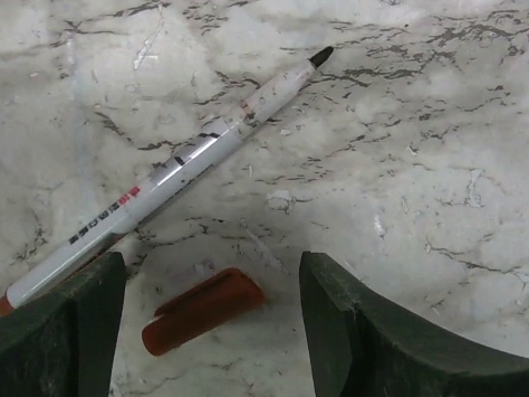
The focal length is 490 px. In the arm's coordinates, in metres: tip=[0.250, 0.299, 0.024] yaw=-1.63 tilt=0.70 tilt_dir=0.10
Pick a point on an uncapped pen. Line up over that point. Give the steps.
Uncapped pen: pixel (173, 171)
Going straight down, the gripper lands at: (218, 254)
Offset right in the picture ≈ -0.012 m
Offset up in the picture ≈ 0.028 m
Picture right, in the arm's axes = (cos(yaw), sin(yaw)) = (cos(-1.63), sin(-1.63)) = (-0.059, -0.998)
Picture up, in the arm's axes = (-sin(yaw), cos(yaw)) = (0.998, -0.059)
Move = offset right × picture right + offset up × picture up = -0.012 × (-0.059, -0.998) + 0.028 × (0.998, -0.059) = (0.029, 0.010) m
New position = tip + move = (0.250, 0.299) + (0.029, 0.010) = (0.279, 0.309) m
Distance to move = √(0.029² + 0.010²) = 0.031 m
Already lined up (within 0.02 m)? 0.031 ≥ 0.02, so no
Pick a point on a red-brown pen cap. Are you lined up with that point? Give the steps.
Red-brown pen cap: pixel (202, 310)
Going straight down, the gripper lands at: (218, 254)
Offset right in the picture ≈ -0.005 m
Offset up in the picture ≈ -0.017 m
Picture right, in the arm's axes = (cos(yaw), sin(yaw)) = (cos(-1.63), sin(-1.63)) = (-0.059, -0.998)
Picture up, in the arm's axes = (-sin(yaw), cos(yaw)) = (0.998, -0.059)
Move = offset right × picture right + offset up × picture up = -0.005 × (-0.059, -0.998) + (-0.017) × (0.998, -0.059) = (-0.017, 0.006) m
New position = tip + move = (0.250, 0.299) + (-0.017, 0.006) = (0.233, 0.305) m
Distance to move = √((-0.017)² + 0.006²) = 0.018 m
Lined up (within 0.02 m)? 0.018 < 0.02, so yes
